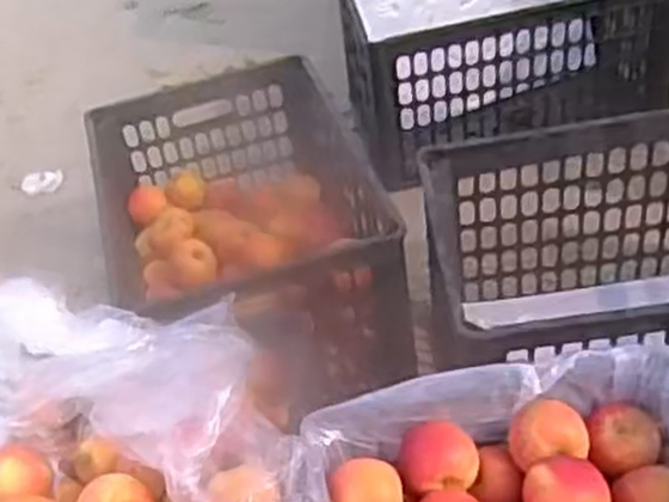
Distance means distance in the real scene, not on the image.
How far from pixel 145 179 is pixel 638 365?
0.789m

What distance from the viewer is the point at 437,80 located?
1.378 m

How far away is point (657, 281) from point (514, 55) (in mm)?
389

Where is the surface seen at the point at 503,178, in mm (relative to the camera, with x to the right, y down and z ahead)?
(200, -85, 1130)

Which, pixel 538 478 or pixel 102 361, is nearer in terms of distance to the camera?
pixel 538 478

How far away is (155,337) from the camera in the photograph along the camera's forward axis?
0.871 m

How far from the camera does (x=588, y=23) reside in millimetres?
1357

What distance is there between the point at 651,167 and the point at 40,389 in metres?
0.743

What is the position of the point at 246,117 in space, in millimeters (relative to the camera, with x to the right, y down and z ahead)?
(-130, -195, 1363)

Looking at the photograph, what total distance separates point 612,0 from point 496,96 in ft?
0.649

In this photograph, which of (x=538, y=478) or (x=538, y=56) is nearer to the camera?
(x=538, y=478)

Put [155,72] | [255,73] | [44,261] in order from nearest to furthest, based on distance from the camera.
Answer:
1. [255,73]
2. [44,261]
3. [155,72]

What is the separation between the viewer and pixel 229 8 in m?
1.997

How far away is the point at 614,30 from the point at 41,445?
0.982 m

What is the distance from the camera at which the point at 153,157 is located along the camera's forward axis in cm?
133.8

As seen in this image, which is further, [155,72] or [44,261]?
[155,72]

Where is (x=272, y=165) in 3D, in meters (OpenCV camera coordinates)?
(-0.095, -0.130, 1.412)

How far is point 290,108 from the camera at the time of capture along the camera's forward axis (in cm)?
136.5

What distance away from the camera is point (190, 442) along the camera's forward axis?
29.20 inches

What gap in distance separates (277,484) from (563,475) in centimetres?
23.3

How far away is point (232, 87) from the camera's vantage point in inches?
52.70

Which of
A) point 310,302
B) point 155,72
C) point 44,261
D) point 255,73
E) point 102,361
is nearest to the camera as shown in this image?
point 102,361

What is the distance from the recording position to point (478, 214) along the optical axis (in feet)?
3.788
